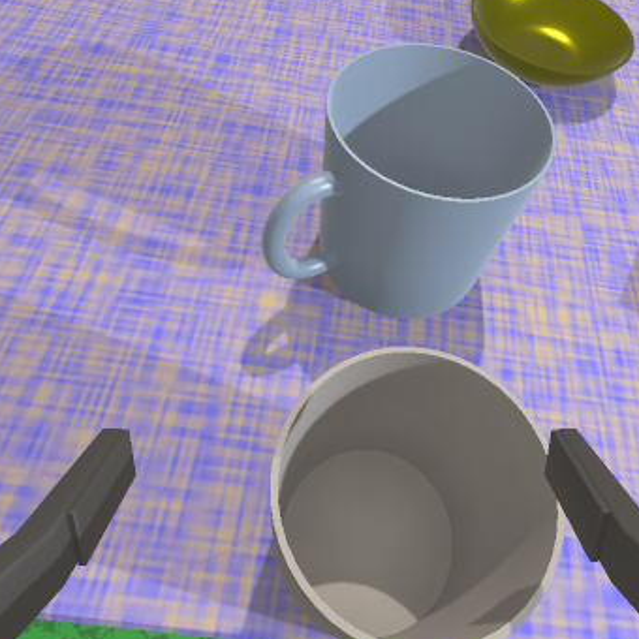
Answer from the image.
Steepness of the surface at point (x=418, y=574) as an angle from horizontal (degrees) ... 0 degrees
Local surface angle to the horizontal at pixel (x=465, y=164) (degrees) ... 88 degrees
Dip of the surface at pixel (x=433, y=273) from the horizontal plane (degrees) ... 88 degrees
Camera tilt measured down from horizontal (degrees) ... 60 degrees
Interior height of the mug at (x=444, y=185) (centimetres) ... 9 cm
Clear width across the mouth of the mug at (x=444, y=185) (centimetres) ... 9 cm
